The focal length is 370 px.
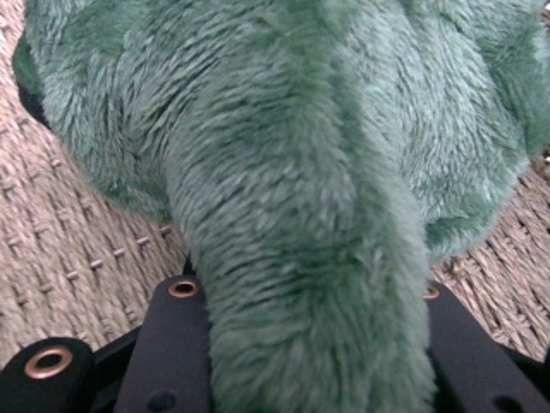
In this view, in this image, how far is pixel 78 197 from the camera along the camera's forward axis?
15.8 cm

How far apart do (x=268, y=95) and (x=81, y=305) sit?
129mm

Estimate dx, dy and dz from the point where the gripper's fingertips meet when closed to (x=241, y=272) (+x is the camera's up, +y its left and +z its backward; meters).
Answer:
(-0.004, 0.007, 0.050)

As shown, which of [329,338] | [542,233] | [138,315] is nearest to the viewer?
[329,338]

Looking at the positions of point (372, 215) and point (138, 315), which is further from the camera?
point (138, 315)

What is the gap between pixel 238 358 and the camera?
0.060m

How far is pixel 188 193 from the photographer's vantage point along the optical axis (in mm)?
70

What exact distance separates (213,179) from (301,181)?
16 millimetres

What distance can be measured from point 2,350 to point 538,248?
0.228 metres

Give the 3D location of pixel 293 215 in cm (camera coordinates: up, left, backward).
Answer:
(-0.2, -0.3, -6.2)

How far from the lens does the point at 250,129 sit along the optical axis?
2.59 inches

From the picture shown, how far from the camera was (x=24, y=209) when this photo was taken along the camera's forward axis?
0.155 m

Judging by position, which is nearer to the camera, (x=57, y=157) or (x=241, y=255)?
(x=241, y=255)

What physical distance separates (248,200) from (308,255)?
0.045 ft

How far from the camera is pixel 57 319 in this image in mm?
146

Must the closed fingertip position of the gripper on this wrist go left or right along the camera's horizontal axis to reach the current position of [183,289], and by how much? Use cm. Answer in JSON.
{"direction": "left", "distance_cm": 2.2}

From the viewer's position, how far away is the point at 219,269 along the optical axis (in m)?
0.066

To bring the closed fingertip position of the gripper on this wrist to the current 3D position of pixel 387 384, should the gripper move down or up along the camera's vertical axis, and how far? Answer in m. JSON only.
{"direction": "down", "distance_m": 0.019}

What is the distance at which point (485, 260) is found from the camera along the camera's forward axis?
16.5cm

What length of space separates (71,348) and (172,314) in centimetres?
1.9

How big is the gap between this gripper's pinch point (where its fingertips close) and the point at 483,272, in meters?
0.102

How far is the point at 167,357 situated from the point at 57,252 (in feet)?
0.383

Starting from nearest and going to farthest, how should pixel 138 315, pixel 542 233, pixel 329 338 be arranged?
pixel 329 338, pixel 138 315, pixel 542 233

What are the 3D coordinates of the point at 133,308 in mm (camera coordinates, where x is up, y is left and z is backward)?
(-42, 59, -150)

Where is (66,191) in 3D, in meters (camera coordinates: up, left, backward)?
(0.006, 0.092, -0.158)

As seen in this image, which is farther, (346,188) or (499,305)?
(499,305)

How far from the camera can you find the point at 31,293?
147mm
